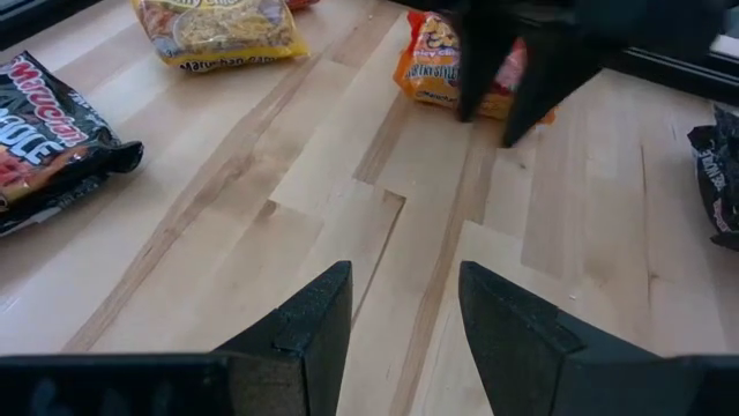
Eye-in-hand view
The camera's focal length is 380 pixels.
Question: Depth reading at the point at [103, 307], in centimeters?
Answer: 20.0

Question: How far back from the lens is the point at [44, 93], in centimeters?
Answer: 24.1

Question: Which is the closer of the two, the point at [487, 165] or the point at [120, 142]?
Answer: point at [120, 142]

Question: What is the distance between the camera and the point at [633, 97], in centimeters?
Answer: 38.4

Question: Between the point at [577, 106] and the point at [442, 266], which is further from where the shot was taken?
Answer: point at [577, 106]

